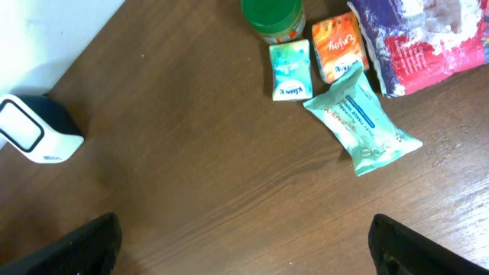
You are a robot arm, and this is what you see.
Where should a highlight box go to cover the packet at pixel (x=347, y=108), left or right?
right
To tow the packet at pixel (x=347, y=108) toward the nearer side edge of the picture, do you pull it left?
no
